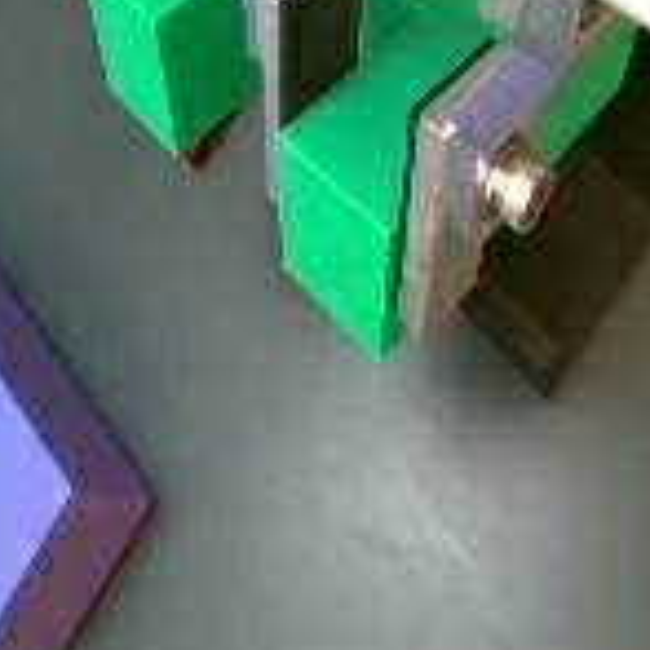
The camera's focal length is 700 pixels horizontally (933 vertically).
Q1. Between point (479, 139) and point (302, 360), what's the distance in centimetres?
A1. Close to 15.5 cm.

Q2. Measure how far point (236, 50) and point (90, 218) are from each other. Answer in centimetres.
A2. I get 14.0 cm.

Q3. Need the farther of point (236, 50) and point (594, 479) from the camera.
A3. Point (594, 479) is farther.

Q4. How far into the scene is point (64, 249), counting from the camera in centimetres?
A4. Somewhere near 30.8 cm.

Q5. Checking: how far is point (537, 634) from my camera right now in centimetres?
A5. The depth is 22.1 cm.

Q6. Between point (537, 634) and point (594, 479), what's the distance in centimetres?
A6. They're about 4.2 cm apart.

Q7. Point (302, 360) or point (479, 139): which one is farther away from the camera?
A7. Point (302, 360), it's more distant.

